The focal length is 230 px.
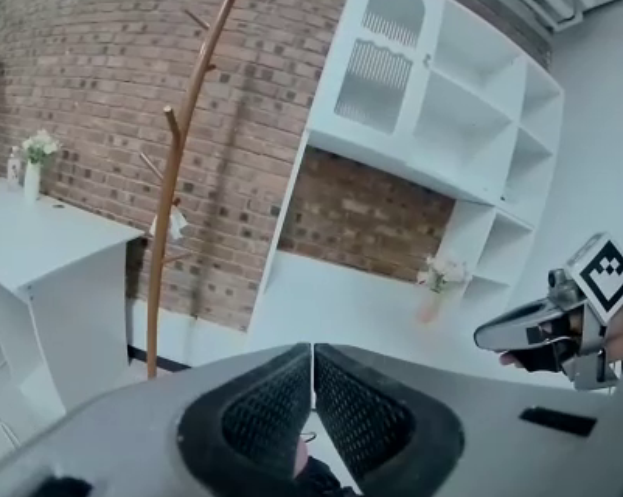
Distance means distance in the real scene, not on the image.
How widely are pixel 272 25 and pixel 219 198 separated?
740mm

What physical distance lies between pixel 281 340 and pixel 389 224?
26.96 inches

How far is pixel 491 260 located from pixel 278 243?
3.155 feet

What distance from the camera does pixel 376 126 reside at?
57.0 centimetres

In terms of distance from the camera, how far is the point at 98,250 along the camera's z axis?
1.981 feet

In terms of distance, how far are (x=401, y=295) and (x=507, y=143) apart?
0.709m

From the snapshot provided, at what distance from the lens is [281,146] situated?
33.41 inches

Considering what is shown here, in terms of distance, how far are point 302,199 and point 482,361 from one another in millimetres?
883

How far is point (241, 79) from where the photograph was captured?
0.751 metres

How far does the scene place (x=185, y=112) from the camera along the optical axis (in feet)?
1.441

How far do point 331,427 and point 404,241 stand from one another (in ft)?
3.324

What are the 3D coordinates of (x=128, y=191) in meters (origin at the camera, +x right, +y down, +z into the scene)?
(-0.784, -0.230, 0.828)

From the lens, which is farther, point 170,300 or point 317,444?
point 170,300

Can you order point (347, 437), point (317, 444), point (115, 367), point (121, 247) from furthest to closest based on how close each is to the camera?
point (115, 367) > point (121, 247) > point (317, 444) > point (347, 437)

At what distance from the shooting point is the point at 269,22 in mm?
683

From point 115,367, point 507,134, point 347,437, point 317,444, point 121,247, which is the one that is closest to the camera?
point 347,437

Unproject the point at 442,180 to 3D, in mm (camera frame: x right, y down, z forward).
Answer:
(403, -203, 652)

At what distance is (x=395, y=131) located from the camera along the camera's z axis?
1.871ft

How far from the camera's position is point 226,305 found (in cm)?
102.6

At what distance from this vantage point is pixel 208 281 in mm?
985

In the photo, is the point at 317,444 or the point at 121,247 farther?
the point at 121,247

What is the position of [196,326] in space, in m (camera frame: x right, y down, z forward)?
(-0.545, 0.383, 1.036)
